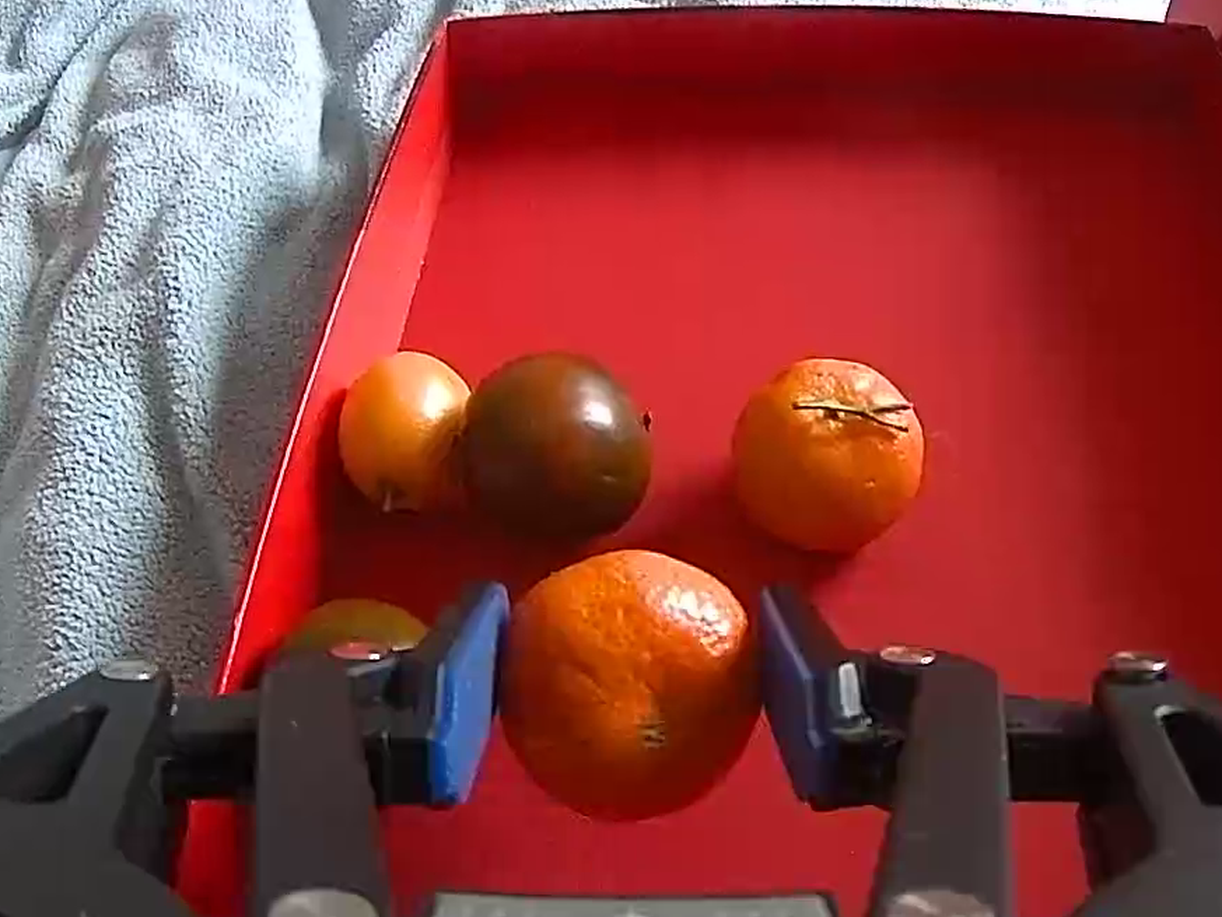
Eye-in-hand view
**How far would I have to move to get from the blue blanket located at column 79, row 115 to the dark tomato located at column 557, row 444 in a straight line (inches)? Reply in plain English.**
As the crow flies, the blue blanket located at column 79, row 115 to the dark tomato located at column 557, row 444 is 11.2 inches.

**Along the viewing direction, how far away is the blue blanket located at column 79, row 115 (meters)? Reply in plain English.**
In this image, the depth of the blue blanket located at column 79, row 115 is roughly 0.365 meters.

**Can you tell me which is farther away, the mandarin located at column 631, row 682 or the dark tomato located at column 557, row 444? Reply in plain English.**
For the mandarin located at column 631, row 682 versus the dark tomato located at column 557, row 444, the deeper object is the dark tomato.

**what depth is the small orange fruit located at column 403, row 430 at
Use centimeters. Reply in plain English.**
The small orange fruit located at column 403, row 430 appears at a camera distance of 21.6 centimeters.

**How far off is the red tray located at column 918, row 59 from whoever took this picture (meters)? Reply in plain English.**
The camera sees the red tray located at column 918, row 59 at a depth of 0.311 meters.

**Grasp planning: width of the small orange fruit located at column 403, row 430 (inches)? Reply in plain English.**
A grasp on the small orange fruit located at column 403, row 430 requires a jaw opening of about 1.0 inches.

